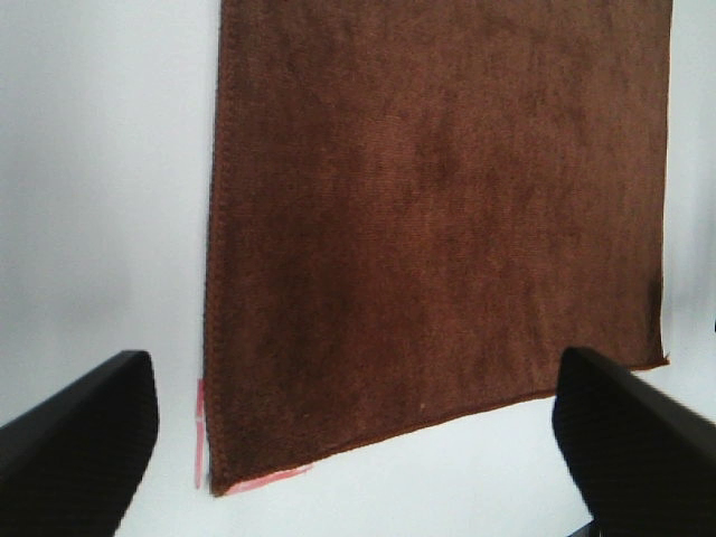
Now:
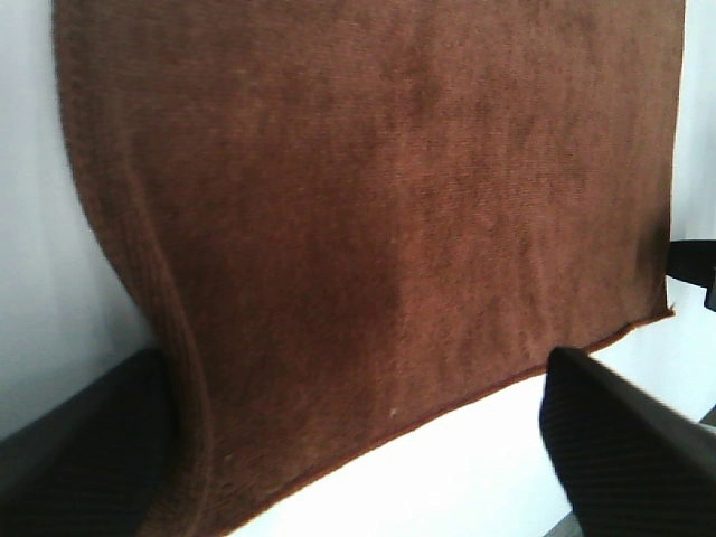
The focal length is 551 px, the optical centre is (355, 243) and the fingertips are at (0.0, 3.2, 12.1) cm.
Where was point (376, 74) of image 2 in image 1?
[412, 151]
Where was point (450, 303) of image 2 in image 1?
[467, 326]
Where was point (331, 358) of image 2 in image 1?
[377, 355]
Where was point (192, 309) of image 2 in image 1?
[288, 305]
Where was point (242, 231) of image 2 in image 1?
[320, 254]
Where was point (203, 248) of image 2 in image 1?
[296, 264]
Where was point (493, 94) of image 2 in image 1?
[500, 167]
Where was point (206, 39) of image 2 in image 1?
[302, 129]
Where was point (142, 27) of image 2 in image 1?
[266, 122]
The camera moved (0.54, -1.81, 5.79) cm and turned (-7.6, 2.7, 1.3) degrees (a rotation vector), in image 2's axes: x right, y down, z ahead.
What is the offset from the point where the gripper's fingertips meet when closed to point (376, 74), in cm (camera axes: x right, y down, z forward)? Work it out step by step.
Match in image 1: (412, 151)
Lens distortion: small
Corrected for the turn = (412, 151) rotated by (7.6, -2.7, -1.3) degrees = (384, 73)
Disparity in x = 384 - 376 = 8 px, too small to triangulate
Depth ≈ 15.5 cm
Right of the camera = (x - centre x) * depth / focal length = (376 - 355) * 15.5 / 551 = 0.6 cm
Down from the camera = (y - centre y) * depth / focal length = (74 - 243) * 15.5 / 551 = -4.8 cm
Offset = (right, down, depth) - fingertips = (0.6, -4.8, 15.5) - (0.0, 3.2, 12.1) = (0.6, -8.0, 3.4) cm
Would closing now pinch that exact spot? no
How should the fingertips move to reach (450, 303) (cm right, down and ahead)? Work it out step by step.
Match in image 1: (467, 326)
Lens distortion: small
Corrected for the turn = (467, 326) rotated by (7.6, -2.7, -1.3) degrees = (440, 250)
Disparity in y = 250 - 303 = -53 px
Pixels from centre = 250 - 243 = 7 px
Depth = (focal length * move down - pixels from centre * move ahead) / disparity = (551 * (-1.81) - 7 * 5.79) / (-53) = (-997.31 - 40.53) / (-53) = -1037.84 / (-53) = 19.6 cm
Right of the camera = (x - centre x) * depth / focal length = (450 - 355) * 19.6 / 551 = 3.4 cm
Down from the camera = (y - centre y) * depth / focal length = (303 - 243) * 19.6 / 551 = 2.1 cm
Offset = (right, down, depth) - fingertips = (3.4, 2.1, 19.6) - (0.0, 3.2, 12.1) = (3.4, -1.1, 7.5) cm
Would closing now pinch that exact spot? no
